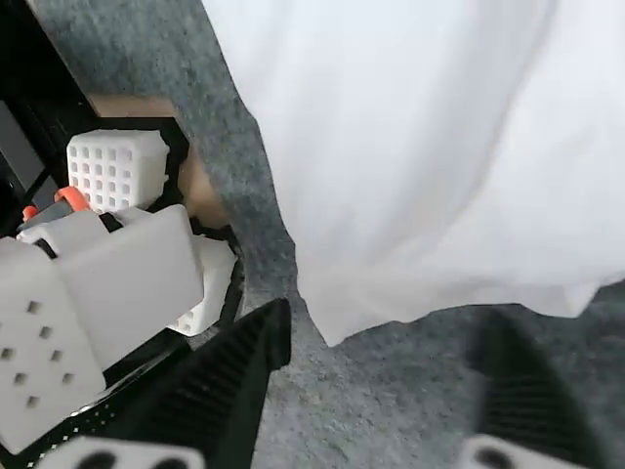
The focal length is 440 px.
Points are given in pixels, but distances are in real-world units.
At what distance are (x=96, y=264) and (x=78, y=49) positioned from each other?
0.100 meters

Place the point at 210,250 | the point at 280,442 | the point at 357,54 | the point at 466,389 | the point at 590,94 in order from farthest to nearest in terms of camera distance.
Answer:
the point at 280,442
the point at 210,250
the point at 466,389
the point at 357,54
the point at 590,94

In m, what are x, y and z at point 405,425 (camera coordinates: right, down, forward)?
(0.039, 0.077, 0.176)

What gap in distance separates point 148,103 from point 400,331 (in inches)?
5.10

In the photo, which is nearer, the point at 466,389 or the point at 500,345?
the point at 500,345

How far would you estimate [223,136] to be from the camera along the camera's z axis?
0.531 ft

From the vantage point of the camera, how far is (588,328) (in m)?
0.122

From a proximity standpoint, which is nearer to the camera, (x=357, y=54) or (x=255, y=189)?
(x=357, y=54)

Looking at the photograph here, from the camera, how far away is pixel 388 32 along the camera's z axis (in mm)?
116

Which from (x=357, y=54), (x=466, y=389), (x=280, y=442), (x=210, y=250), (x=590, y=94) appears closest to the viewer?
(x=590, y=94)

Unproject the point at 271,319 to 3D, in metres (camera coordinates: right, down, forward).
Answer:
(-0.010, 0.024, 0.119)

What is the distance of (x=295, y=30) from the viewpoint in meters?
0.129

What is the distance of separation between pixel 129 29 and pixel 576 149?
0.497ft

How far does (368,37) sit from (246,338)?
85 millimetres

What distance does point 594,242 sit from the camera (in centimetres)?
11.1

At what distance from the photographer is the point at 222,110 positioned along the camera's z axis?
0.157m

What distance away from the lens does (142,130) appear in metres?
0.184

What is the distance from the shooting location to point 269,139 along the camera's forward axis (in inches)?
5.95

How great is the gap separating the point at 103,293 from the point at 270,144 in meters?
0.074

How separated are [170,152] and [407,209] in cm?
10.2

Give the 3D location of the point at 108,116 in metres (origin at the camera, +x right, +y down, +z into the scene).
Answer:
(-0.086, -0.049, 0.193)

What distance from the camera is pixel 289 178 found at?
0.505 ft

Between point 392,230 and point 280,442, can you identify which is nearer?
point 392,230
